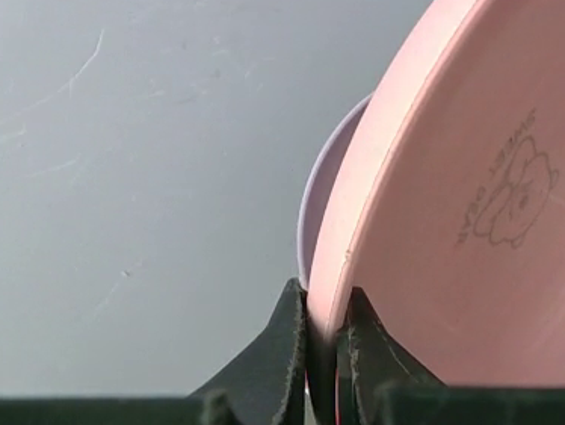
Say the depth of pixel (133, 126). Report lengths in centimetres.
49.5 centimeters
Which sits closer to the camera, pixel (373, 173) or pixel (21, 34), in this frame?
Pixel (373, 173)
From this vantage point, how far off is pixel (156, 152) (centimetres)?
50.7 centimeters
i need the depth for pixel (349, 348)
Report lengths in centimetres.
9.9 centimeters
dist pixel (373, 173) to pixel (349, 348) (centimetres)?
3.2 centimeters
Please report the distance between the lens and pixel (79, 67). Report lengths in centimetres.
46.8 centimeters
